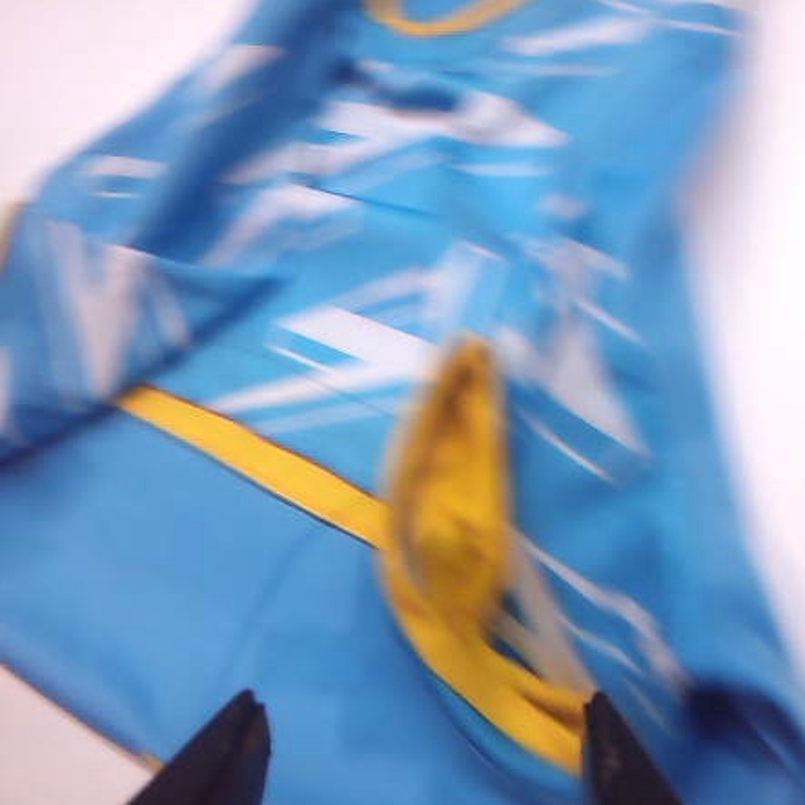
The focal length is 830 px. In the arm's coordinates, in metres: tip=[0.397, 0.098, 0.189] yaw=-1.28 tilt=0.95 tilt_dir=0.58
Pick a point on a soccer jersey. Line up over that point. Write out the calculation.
Soccer jersey: pixel (168, 607)
Where the gripper would land: (685, 714)
Offset right in the image ≈ -0.197 m
Offset up in the image ≈ 0.033 m
Image right, in the arm's axes = (cos(yaw), sin(yaw)) = (cos(-1.28), sin(-1.28)) = (0.287, -0.958)
Image up, in the arm's axes = (-sin(yaw), cos(yaw)) = (0.958, 0.287)
Move = offset right · image right + offset up · image up = -0.197 · (0.287, -0.958) + 0.033 · (0.958, 0.287) = (-0.025, 0.198) m
Goal = tip + move = (0.397, 0.098) + (-0.025, 0.198) = (0.372, 0.296) m
Length of the move = √((-0.025)² + 0.198²) = 0.200 m
Lined up already (within 0.02 m)? 0.200 ≥ 0.02, so no
